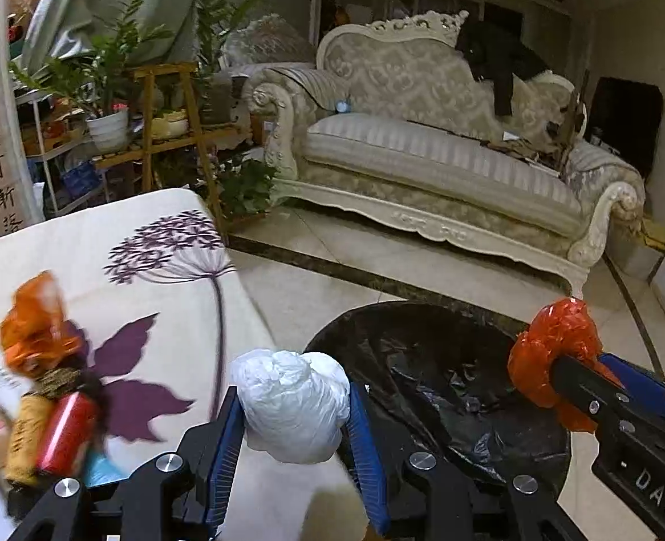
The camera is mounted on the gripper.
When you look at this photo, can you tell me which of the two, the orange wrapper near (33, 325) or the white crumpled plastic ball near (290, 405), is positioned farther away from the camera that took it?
orange wrapper

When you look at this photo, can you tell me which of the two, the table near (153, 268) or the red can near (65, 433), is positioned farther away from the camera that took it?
table

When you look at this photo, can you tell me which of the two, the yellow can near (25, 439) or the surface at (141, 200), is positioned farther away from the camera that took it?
surface at (141, 200)

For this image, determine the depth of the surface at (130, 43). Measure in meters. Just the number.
0.835

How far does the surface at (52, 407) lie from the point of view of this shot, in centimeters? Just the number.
12.7

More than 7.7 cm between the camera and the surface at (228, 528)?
Yes

